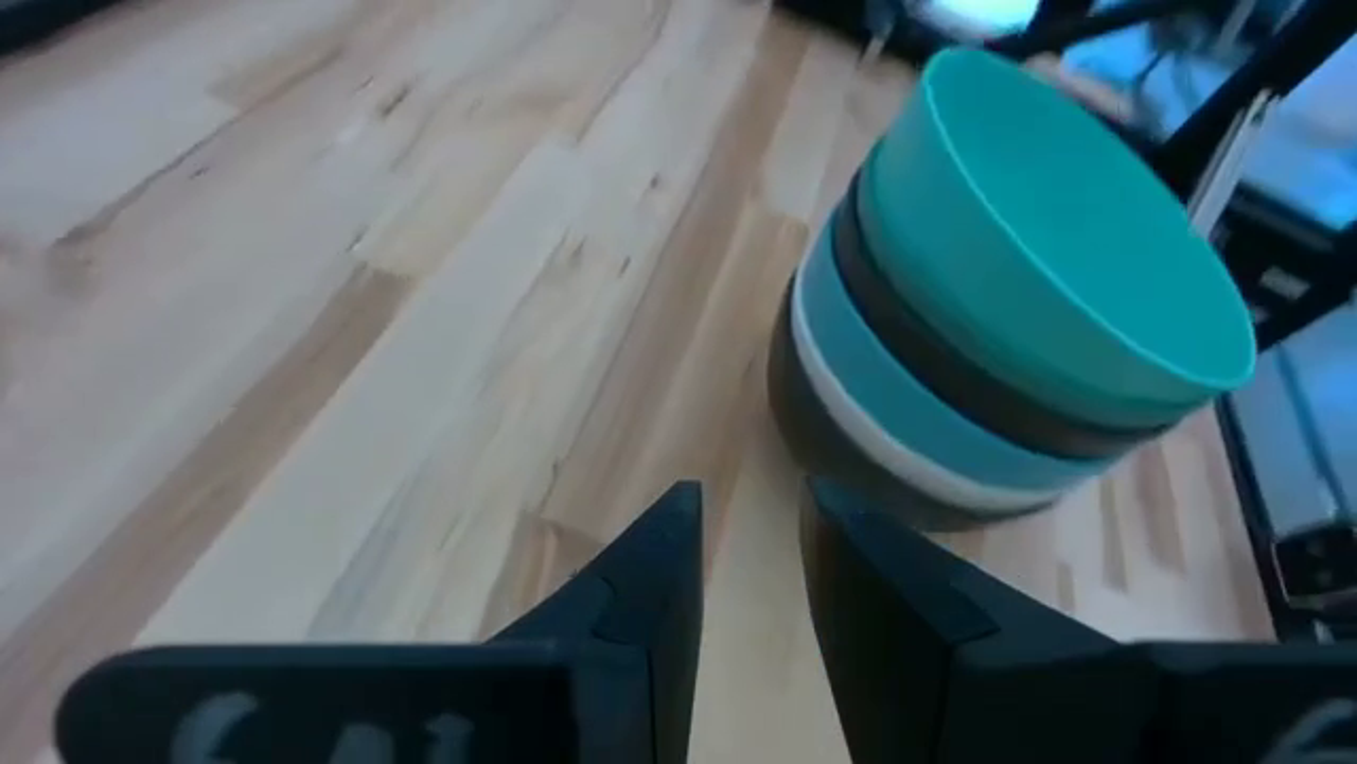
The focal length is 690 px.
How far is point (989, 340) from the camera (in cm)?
21.9
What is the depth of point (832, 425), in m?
0.27
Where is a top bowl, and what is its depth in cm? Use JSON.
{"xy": [1124, 283], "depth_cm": 28.4}
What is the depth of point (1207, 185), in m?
0.60
